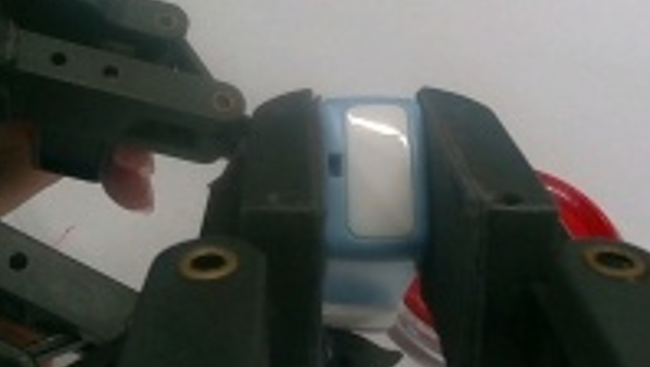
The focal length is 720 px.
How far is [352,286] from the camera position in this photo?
9.8 centimetres

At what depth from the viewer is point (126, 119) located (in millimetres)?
147

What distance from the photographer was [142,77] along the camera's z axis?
143 mm

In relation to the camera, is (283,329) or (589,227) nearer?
(283,329)

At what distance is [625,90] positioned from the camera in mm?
309

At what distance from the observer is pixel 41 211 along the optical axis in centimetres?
27.9

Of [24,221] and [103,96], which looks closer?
[103,96]

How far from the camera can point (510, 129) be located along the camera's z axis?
0.295 metres

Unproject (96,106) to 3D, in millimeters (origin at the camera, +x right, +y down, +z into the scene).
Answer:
(-47, -16, 143)

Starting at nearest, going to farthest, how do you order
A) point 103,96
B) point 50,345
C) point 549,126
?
point 50,345
point 103,96
point 549,126

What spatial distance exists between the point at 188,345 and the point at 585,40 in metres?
0.317

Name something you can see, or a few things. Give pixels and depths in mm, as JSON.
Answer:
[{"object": "small blue-and-white block", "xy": [379, 194], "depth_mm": 95}]

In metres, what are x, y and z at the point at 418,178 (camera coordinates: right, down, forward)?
(0.012, -0.001, 0.095)

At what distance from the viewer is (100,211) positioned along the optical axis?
0.277 metres

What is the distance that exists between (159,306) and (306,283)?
19mm

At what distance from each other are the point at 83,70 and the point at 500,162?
0.292 ft

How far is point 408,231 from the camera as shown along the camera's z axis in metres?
0.093

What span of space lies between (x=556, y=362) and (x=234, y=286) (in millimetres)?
33
